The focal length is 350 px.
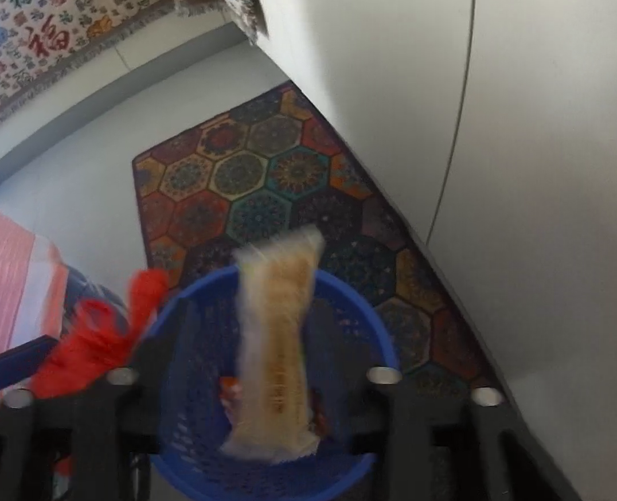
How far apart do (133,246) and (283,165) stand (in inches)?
14.56

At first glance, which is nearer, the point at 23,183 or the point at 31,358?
the point at 31,358

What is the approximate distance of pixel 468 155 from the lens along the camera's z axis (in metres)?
0.30

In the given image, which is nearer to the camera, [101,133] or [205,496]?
[205,496]

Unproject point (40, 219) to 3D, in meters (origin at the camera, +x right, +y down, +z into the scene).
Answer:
(-0.751, -0.073, 0.787)

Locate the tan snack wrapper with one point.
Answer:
(279, 349)

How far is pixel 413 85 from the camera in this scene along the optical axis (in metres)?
0.32

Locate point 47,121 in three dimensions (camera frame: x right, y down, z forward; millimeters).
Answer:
(-806, -396, 827)

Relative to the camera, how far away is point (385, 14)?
0.29 metres

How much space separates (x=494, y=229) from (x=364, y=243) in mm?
322

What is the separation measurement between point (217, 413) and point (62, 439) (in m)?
0.42

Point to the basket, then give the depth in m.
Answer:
(372, 326), 0.312 m

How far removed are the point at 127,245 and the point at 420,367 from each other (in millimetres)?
630

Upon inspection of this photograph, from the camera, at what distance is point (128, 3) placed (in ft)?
2.22

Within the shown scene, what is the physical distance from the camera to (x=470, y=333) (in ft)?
1.74

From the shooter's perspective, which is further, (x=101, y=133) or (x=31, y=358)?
(x=101, y=133)

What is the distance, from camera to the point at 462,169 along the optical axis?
325 mm

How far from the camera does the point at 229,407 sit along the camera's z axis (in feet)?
1.51

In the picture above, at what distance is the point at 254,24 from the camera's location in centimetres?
63.0
